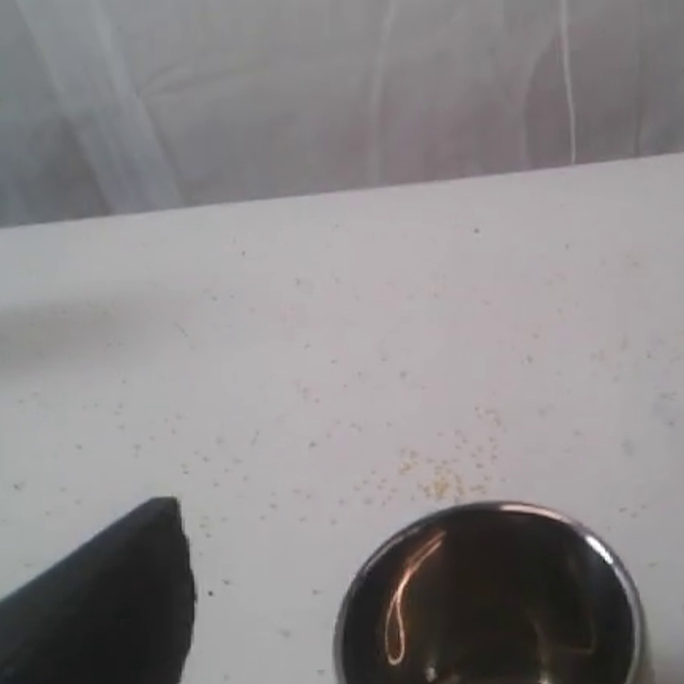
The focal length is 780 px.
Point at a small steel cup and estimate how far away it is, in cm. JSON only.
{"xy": [490, 638], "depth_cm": 21.1}
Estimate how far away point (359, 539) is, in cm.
29.4
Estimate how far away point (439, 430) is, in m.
0.335
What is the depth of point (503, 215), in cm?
49.3
